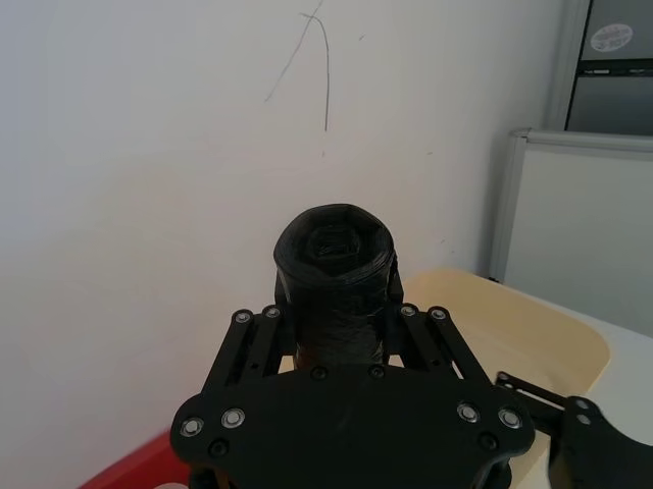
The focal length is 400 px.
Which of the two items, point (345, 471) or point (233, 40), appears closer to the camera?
point (345, 471)

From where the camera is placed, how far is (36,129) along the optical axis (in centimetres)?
25.0

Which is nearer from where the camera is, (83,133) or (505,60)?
(83,133)

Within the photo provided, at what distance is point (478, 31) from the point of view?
657mm

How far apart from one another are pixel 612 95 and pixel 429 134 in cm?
75.7

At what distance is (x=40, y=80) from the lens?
0.802 ft

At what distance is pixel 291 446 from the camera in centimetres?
9.4

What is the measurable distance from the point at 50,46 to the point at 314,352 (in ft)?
0.810

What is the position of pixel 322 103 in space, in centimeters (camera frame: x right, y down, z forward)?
(-0.3, -15.6, 43.6)

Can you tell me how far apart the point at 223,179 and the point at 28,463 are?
0.870 ft

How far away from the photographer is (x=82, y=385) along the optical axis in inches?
12.26

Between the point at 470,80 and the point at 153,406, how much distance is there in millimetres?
682

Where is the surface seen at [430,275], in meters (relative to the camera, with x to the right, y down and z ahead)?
(0.161, 0.045, 0.618)

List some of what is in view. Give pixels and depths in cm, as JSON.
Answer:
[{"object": "white panel", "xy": [582, 225], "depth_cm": 88.5}]

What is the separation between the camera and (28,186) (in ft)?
0.837

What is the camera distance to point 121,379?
33.6 cm

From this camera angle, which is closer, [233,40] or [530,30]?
[233,40]

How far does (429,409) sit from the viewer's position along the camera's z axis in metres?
0.102
